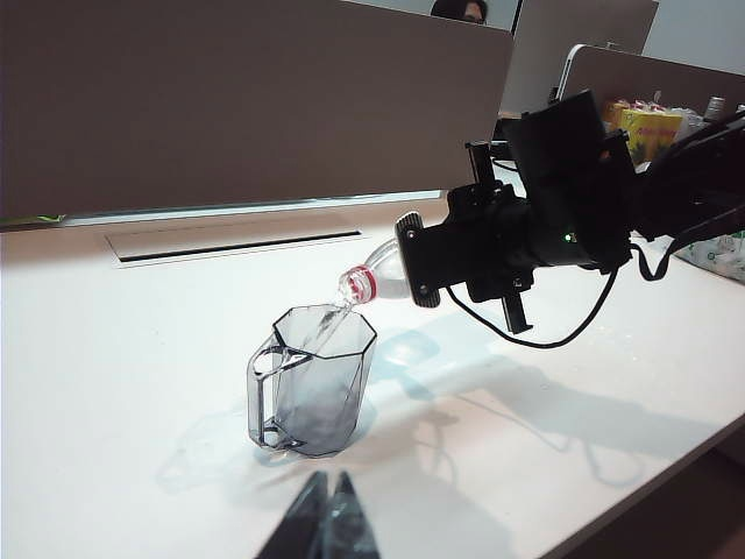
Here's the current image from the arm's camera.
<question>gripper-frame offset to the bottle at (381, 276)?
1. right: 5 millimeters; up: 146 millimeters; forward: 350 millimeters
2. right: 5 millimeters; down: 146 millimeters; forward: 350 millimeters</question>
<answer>2.</answer>
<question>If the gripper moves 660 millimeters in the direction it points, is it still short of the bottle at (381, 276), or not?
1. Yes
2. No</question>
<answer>2.</answer>
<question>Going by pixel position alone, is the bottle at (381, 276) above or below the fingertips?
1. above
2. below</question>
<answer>1.</answer>
